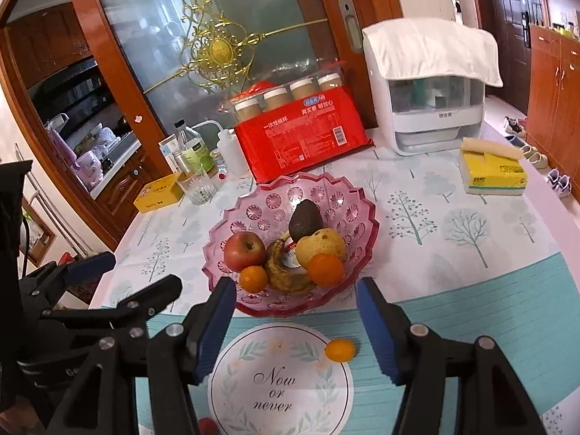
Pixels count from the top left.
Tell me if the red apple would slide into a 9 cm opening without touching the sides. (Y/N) Y.
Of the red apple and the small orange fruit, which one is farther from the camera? The more distant is the red apple.
